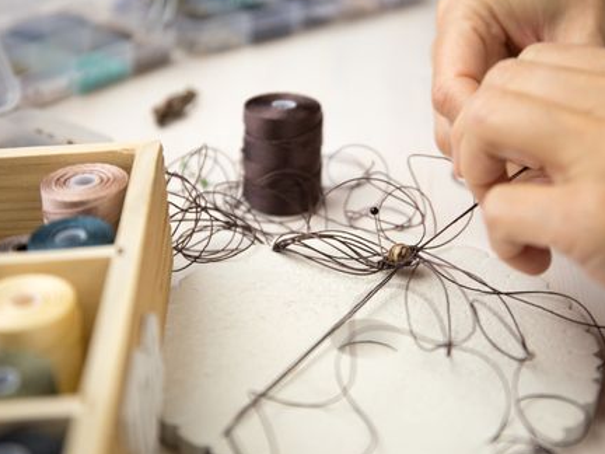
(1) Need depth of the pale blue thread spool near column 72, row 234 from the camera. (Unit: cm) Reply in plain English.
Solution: About 39.0 cm.
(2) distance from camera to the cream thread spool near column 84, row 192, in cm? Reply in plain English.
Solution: Looks like 40.4 cm.
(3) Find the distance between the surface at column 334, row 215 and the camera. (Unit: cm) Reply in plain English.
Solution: Its depth is about 51.2 cm.
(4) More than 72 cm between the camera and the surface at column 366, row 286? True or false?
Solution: false
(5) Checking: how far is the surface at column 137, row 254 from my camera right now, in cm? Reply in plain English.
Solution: I'd say 36.8 cm.
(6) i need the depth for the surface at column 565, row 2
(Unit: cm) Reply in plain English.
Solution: About 50.6 cm from the camera.
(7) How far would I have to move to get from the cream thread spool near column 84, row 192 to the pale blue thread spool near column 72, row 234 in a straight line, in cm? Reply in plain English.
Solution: Roughly 2.0 cm in a straight line.
